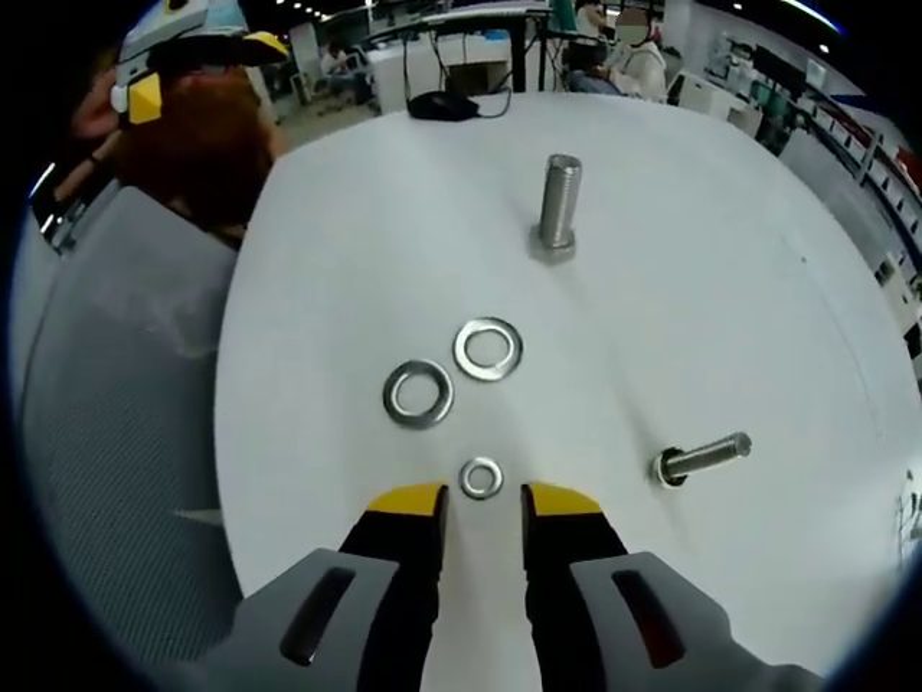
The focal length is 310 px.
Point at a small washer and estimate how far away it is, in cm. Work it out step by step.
Position in the image: (481, 479)
Edge pixels: (458, 478), (503, 478)
Size in the image = 503 - 458 = 45 px
Physical size: about 2.0 cm
Distance from the camera = focal length * physical size / size in the image = 310 * 2.0 / 45 = 13.8 cm
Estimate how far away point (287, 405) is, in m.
0.151
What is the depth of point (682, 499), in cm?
11.2
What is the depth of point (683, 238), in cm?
19.5
